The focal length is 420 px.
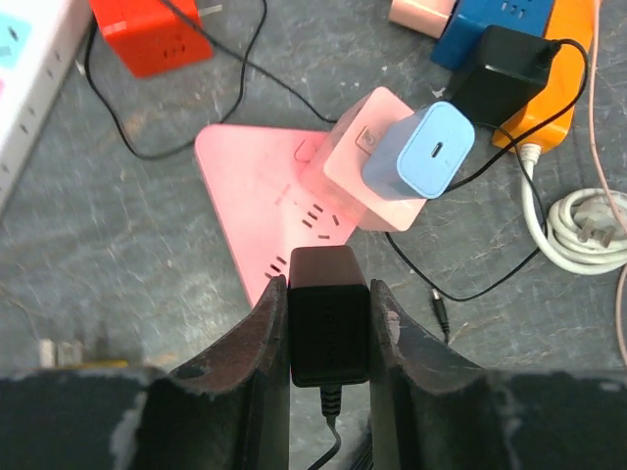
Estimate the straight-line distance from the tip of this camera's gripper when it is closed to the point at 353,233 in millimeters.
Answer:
165

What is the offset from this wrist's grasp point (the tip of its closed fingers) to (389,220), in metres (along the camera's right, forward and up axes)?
(0.034, 0.078, 0.027)

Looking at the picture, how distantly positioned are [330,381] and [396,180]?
0.317ft

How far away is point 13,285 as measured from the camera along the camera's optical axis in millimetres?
298

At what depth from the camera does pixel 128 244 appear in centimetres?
30.4

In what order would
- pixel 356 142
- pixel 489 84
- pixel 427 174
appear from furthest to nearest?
pixel 489 84 → pixel 356 142 → pixel 427 174

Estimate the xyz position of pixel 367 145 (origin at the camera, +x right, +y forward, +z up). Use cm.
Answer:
(2.9, 22.2, 4.7)

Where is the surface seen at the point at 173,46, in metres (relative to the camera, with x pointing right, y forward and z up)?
(-0.094, 0.291, 0.127)

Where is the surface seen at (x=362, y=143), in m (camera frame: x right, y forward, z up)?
(0.026, 0.222, 0.048)

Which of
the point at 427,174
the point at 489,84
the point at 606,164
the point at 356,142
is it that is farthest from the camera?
the point at 606,164

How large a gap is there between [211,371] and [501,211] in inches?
11.68

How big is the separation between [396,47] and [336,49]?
0.047 metres

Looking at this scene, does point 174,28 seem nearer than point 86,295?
Yes

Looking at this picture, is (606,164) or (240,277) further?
(606,164)

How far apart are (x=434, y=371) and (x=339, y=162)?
6.29 inches

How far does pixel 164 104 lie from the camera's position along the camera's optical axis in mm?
316

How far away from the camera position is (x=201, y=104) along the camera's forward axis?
12.49 inches

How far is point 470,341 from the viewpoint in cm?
30.8

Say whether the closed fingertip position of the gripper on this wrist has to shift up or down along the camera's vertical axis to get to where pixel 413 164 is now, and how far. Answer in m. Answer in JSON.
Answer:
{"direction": "up", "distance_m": 0.050}

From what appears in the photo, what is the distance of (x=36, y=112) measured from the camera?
29.9 cm

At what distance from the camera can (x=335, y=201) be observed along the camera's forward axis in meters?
0.255

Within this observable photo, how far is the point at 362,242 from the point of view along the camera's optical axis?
31.2 cm

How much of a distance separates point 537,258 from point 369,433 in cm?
18.2

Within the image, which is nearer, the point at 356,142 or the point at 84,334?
the point at 356,142

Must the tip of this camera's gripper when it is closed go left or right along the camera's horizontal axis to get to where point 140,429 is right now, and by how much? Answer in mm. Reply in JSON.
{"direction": "left", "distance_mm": 21}

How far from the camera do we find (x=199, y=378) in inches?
2.80

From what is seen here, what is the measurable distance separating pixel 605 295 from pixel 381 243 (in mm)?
183
